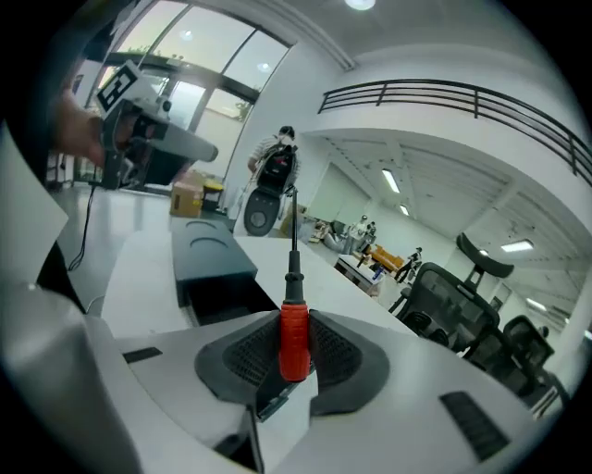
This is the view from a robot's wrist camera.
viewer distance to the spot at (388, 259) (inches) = 205.4
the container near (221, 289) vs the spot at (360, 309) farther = spot at (360, 309)
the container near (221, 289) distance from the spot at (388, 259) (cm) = 645.3
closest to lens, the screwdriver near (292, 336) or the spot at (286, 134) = screwdriver near (292, 336)
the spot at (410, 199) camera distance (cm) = 346.2
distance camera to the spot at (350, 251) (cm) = 439.0
